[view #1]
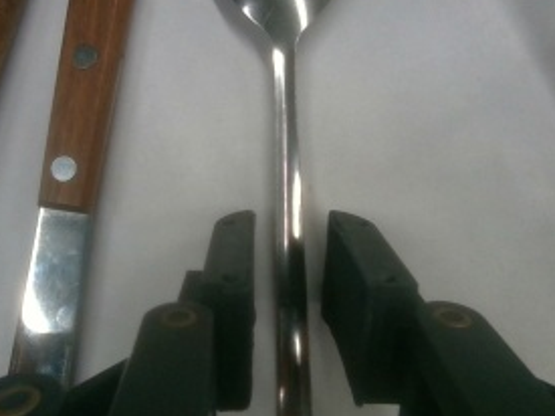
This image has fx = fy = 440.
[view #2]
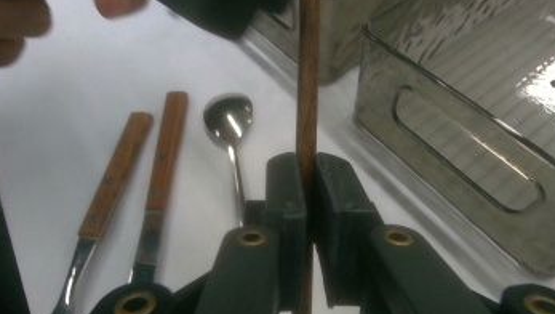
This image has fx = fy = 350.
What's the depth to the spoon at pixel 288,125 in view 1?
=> 11.2 centimetres.
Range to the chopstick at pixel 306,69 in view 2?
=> 8.6 centimetres.
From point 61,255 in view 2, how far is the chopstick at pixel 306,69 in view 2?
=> 20.8 centimetres.
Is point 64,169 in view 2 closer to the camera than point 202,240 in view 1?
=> Nope.
